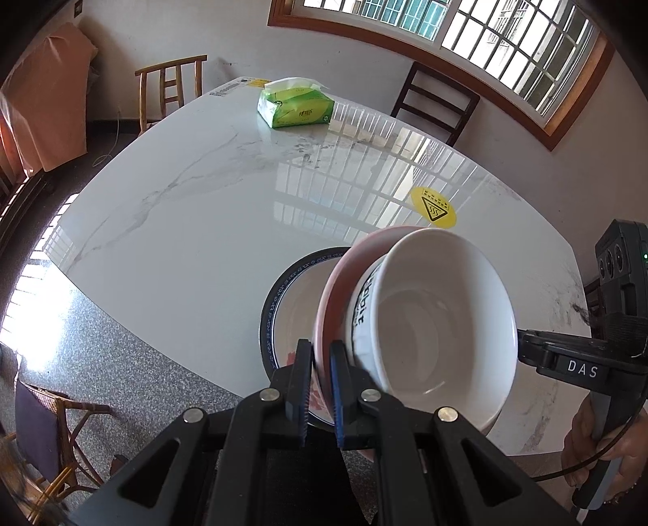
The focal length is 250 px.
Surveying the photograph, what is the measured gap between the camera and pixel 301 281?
0.235m

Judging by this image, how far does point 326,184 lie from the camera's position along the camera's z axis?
360 millimetres

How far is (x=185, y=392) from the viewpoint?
2.485 ft

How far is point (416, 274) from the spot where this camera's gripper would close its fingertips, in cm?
7.1

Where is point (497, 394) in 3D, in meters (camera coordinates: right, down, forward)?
(0.107, 0.069, 0.110)

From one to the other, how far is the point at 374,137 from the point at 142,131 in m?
1.288

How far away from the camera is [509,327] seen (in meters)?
0.127

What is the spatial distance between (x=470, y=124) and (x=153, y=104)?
1867mm

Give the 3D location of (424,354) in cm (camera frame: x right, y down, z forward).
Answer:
(6.9, 4.9, 14.8)

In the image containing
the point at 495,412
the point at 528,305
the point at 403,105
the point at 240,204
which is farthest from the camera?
the point at 403,105

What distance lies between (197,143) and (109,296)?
301 mm

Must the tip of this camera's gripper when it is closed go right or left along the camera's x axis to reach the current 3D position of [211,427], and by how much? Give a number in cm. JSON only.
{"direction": "left", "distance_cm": 3.6}

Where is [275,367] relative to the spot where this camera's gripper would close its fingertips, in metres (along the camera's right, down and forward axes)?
(-0.036, 0.037, 0.062)

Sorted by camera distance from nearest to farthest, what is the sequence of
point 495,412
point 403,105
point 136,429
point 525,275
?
1. point 495,412
2. point 525,275
3. point 136,429
4. point 403,105

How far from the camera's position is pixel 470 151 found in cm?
96.9

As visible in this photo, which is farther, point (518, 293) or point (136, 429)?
point (136, 429)

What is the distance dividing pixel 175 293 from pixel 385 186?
35.3 centimetres

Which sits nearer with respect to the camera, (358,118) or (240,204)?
(240,204)

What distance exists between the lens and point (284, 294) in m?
0.223

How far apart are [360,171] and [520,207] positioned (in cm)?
52.2

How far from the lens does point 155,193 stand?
295 millimetres

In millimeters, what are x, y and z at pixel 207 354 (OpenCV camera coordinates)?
(-112, 75, 223)

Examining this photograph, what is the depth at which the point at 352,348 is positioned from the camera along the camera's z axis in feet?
0.357

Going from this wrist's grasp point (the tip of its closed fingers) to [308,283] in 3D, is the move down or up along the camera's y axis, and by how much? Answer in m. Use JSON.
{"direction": "up", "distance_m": 0.031}

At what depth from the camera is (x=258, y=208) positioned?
0.314m

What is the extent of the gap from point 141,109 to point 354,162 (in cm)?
127.8

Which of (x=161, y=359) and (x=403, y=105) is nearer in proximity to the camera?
(x=161, y=359)
